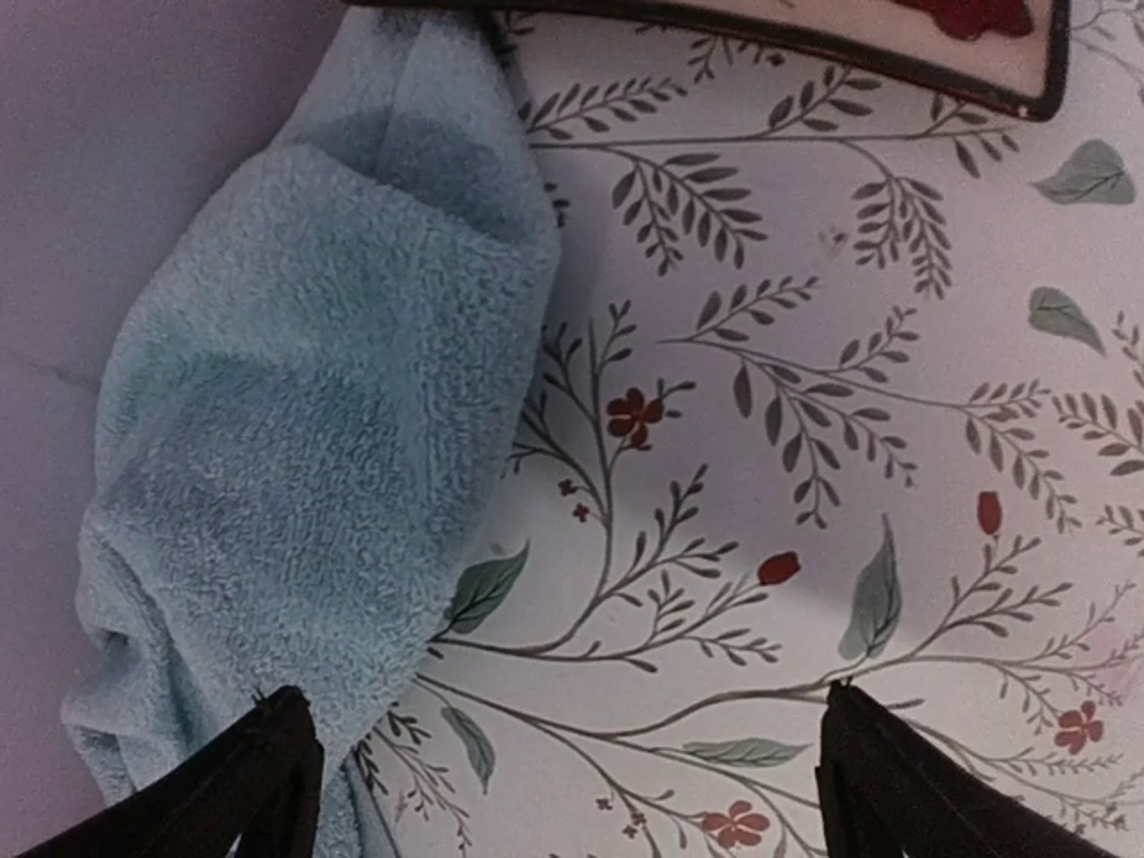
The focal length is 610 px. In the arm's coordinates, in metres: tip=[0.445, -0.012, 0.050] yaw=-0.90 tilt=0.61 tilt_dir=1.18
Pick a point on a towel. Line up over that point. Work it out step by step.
Towel: pixel (315, 379)
Spot straight below the gripper: (631, 652)
Gap right in the image ≈ -0.075 m
Gap up in the image ≈ 0.066 m
Image right, in the arm's axes = (cos(yaw), sin(yaw)) = (cos(-0.90), sin(-0.90)) = (0.622, -0.783)
Image up, in the arm's axes = (-sin(yaw), cos(yaw)) = (0.783, 0.622)
Move = gap right × image right + gap up × image up = -0.075 × (0.622, -0.783) + 0.066 × (0.783, 0.622) = (0.005, 0.100) m
New position = tip + move = (0.445, -0.012) + (0.005, 0.100) = (0.450, 0.088) m
Distance to move = √(0.005² + 0.100²) = 0.100 m
Lined up before the move (within 0.02 m)? 0.100 ≥ 0.02, so no
